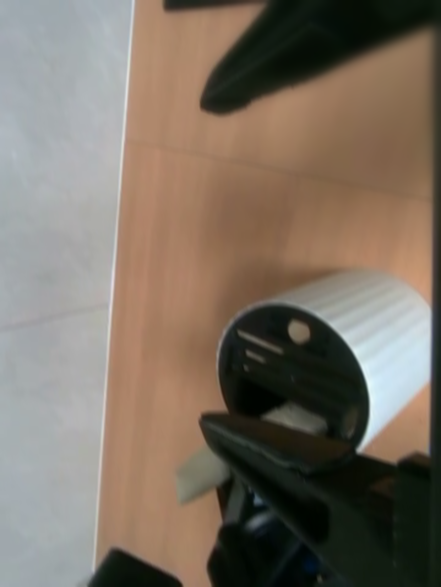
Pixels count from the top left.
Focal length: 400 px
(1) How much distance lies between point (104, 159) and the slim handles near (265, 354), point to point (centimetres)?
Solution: Around 53.4 centimeters
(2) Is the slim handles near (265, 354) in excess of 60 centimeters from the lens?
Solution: Nope
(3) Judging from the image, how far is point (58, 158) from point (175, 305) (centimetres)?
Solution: Around 32.0 centimeters
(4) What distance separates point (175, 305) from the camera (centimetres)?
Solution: Around 73.9 centimeters
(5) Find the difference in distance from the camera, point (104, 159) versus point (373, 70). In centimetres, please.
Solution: Around 27.0 centimeters
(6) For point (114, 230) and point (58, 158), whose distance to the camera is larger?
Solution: Point (114, 230)
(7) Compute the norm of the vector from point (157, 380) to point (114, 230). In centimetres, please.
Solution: Around 31.4 centimeters
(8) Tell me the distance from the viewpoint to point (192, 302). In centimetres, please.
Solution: Around 70.9 centimeters
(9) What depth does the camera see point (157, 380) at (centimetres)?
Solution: Around 81.2 centimeters
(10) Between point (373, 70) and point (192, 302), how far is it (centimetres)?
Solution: Around 43.7 centimeters
